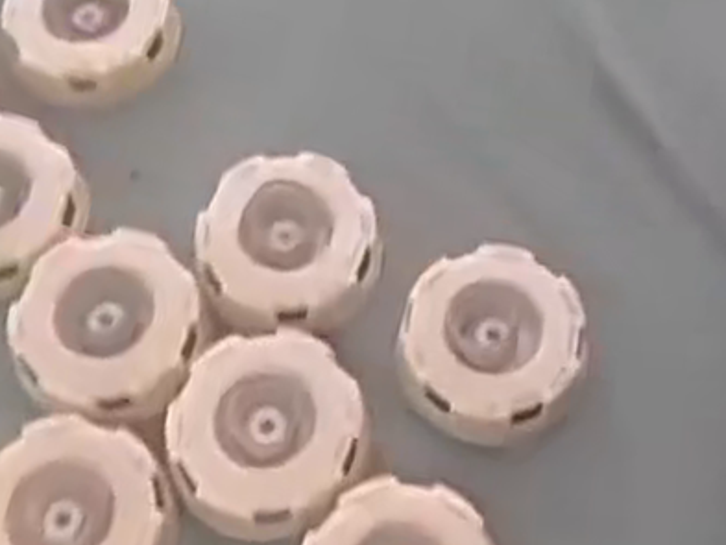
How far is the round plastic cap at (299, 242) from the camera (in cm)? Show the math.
Edge pixels: (193, 242), (381, 242)
Real span ~ 6.6 cm
Span in the image = 381 - 193 = 188 px
Focal length ~ 1360 px
Distance = focal length * real span / span in the image = 1360 * 6.6 / 188 = 47.7 cm
